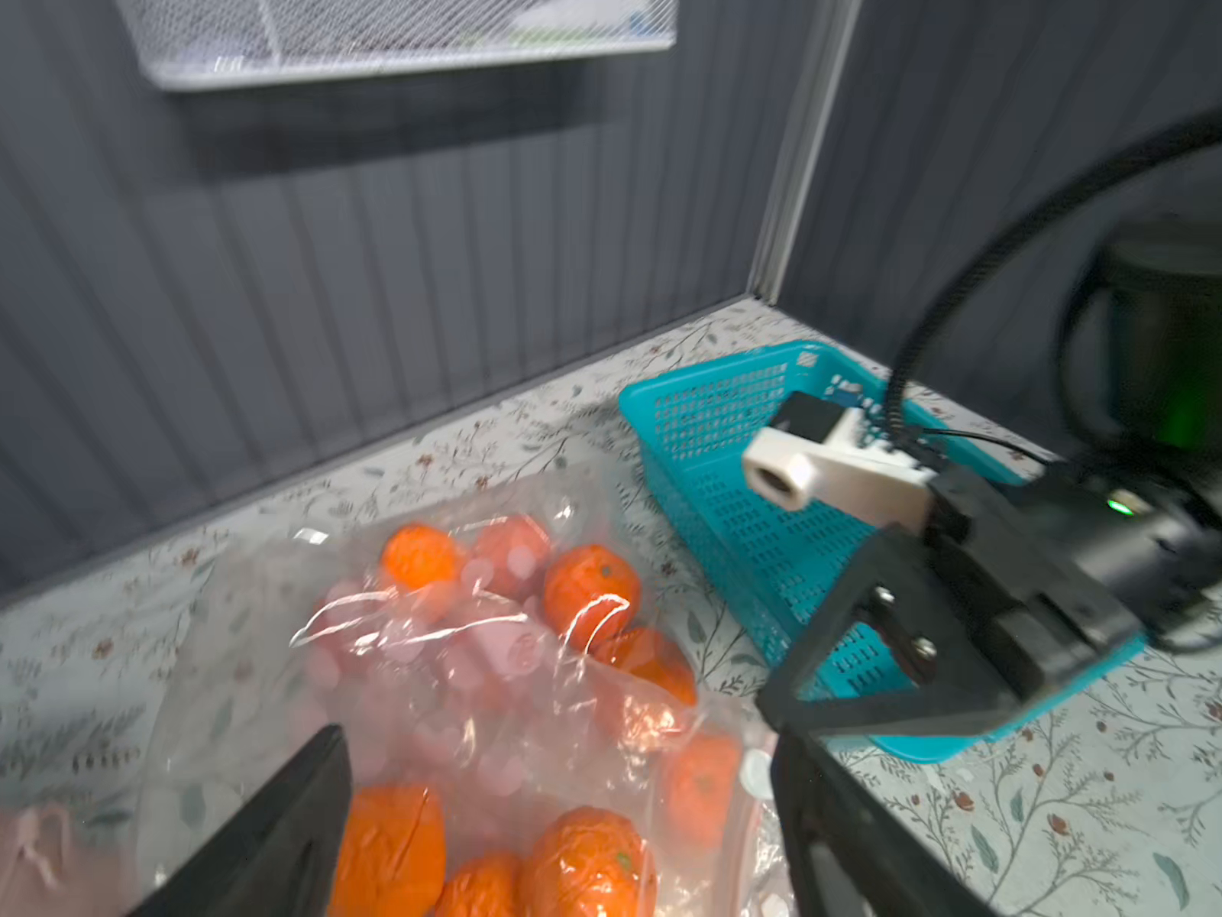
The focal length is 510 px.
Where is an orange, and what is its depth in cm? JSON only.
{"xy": [590, 873], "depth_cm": 22.2}
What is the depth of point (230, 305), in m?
0.468
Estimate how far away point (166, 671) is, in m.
0.416
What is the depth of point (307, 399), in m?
0.561
